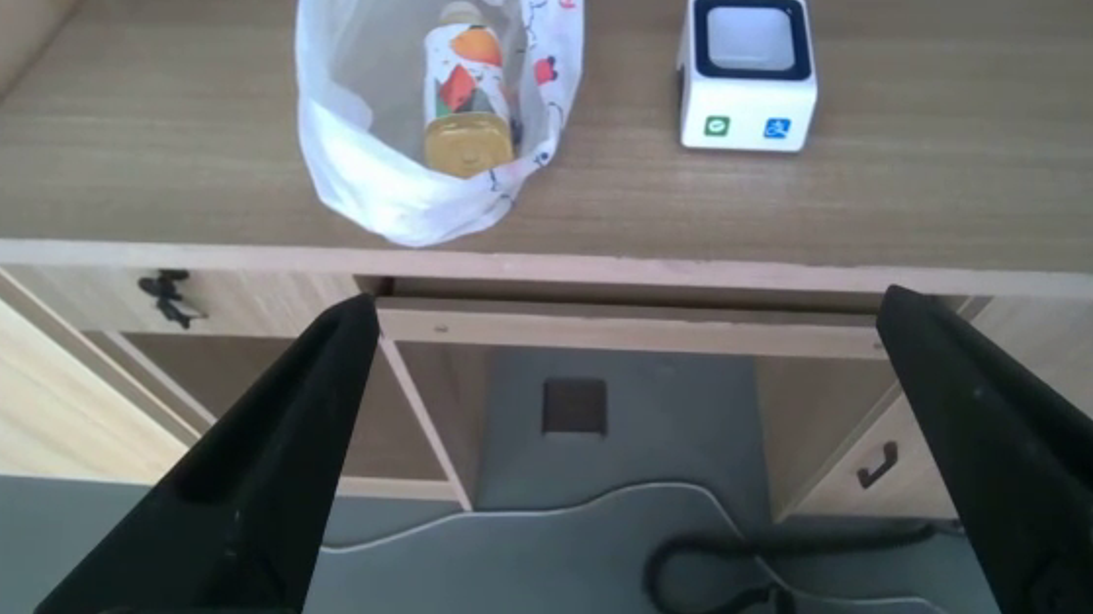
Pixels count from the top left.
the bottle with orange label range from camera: 44.3 centimeters.
